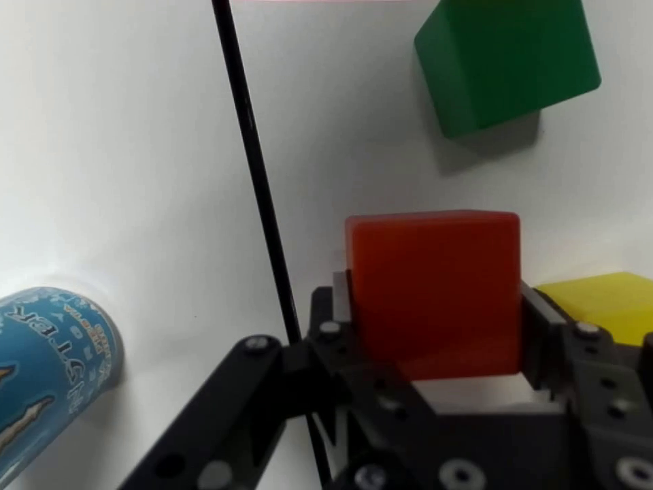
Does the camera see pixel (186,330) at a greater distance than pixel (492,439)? yep
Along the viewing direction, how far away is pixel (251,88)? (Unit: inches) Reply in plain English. The distance between the lens and pixel (251,88) is 8.6 in.
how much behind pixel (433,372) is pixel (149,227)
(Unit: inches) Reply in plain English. The extra depth of pixel (149,227) over pixel (433,372) is 3.3 in.
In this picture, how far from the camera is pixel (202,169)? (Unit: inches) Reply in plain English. Pixel (202,169) is at a depth of 8.9 in.
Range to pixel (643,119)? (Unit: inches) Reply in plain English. The camera sees pixel (643,119) at a depth of 8.7 in.
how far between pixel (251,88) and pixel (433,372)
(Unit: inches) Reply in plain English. The segment joining pixel (251,88) and pixel (433,372) has a length of 6.0 in.
